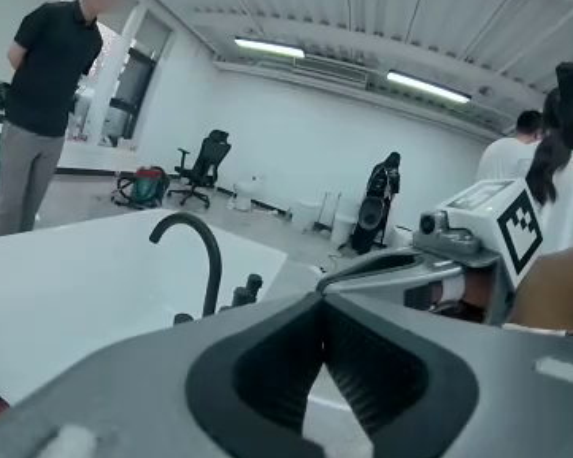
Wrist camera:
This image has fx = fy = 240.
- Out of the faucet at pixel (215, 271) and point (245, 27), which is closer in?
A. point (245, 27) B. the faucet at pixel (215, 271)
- B
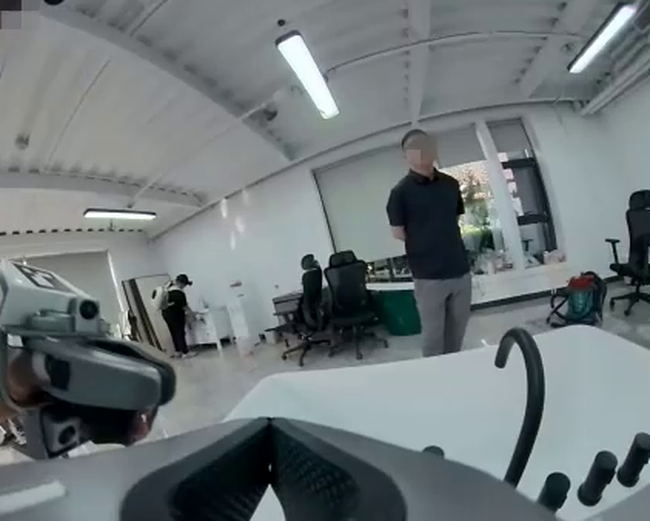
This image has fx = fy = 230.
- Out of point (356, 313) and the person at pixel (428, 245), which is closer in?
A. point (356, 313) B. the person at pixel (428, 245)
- B
